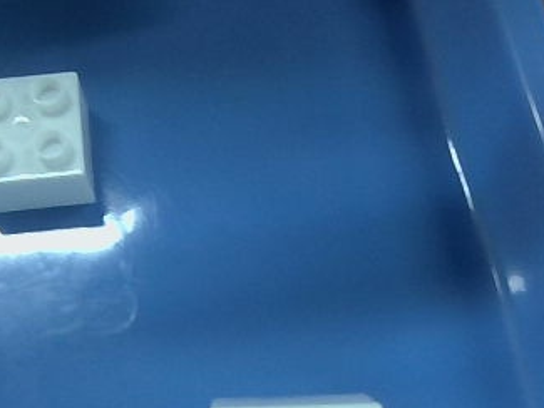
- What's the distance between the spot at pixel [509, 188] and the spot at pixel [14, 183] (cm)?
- 13.3 cm
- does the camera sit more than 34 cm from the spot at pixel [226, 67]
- No
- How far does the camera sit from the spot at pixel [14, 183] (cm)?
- 20.2 cm
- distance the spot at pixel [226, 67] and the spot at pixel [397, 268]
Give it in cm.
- 8.0 cm
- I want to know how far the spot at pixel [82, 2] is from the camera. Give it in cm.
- 24.8 cm
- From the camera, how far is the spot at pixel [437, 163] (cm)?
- 23.3 cm
